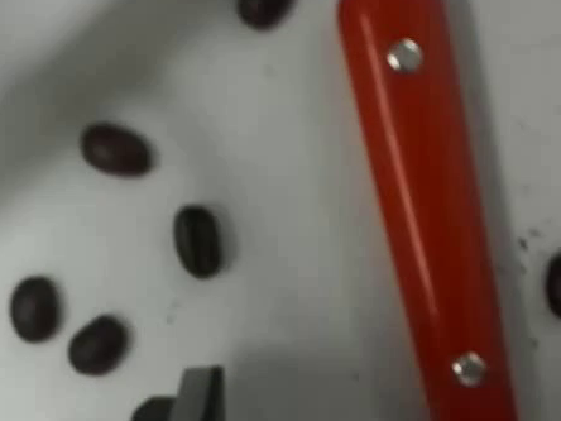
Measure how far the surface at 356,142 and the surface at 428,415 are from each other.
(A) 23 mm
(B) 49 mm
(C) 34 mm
B
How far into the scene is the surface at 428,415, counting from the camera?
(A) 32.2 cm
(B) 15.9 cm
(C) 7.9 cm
B
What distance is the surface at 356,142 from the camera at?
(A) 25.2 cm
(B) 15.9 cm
B
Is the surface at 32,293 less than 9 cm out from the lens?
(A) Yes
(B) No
B
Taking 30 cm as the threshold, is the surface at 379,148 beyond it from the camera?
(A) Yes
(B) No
B
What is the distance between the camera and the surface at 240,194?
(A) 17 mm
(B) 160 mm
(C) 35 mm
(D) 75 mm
B
